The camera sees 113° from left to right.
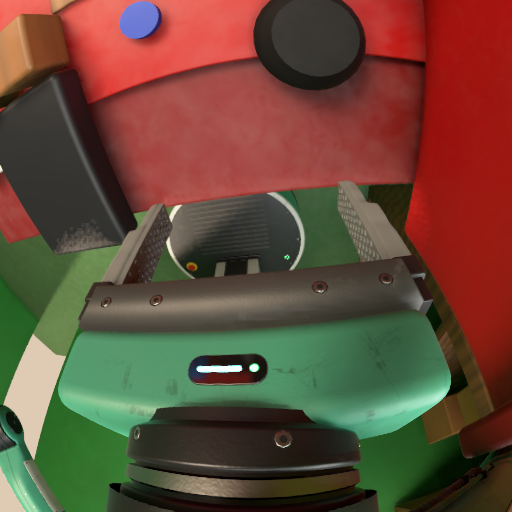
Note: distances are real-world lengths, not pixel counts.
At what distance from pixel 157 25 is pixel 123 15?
5.1 centimetres

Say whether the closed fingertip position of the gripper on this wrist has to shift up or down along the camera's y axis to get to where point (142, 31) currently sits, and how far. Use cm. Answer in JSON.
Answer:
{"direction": "up", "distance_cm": 24.4}

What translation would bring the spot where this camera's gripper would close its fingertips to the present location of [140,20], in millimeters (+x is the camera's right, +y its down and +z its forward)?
(-139, -256, 41)

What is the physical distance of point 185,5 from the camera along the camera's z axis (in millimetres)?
205

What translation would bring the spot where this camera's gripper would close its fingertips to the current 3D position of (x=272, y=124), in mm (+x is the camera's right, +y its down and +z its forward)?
(26, -150, 168)

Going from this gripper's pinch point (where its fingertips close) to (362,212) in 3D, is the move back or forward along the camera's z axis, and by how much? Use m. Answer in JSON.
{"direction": "back", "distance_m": 0.040}

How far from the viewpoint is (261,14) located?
0.206m

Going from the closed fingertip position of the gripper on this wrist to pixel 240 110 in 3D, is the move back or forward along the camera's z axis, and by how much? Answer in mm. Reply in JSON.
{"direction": "forward", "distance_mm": 155}

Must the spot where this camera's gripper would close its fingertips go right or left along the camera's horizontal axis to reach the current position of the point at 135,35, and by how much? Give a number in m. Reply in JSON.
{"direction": "left", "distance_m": 0.147}

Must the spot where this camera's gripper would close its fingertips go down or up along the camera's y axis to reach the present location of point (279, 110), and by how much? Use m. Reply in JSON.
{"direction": "up", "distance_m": 0.166}

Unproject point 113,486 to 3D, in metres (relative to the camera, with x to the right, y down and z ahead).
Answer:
(-0.038, 0.061, 0.042)

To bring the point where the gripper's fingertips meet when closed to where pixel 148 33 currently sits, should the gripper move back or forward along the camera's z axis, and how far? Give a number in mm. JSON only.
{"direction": "forward", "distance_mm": 55}

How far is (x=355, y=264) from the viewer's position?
0.254 ft

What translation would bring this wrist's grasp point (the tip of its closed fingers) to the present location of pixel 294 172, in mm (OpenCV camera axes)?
(62, -94, 217)

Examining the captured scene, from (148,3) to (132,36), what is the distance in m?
0.049

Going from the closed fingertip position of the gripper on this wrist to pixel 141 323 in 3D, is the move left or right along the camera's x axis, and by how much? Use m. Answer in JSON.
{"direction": "left", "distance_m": 0.031}

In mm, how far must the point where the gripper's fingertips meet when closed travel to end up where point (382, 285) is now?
109

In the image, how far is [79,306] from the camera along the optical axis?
182.1cm

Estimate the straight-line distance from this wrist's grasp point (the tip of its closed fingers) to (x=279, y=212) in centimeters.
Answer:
80.0

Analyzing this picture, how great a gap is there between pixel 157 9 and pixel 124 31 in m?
0.050
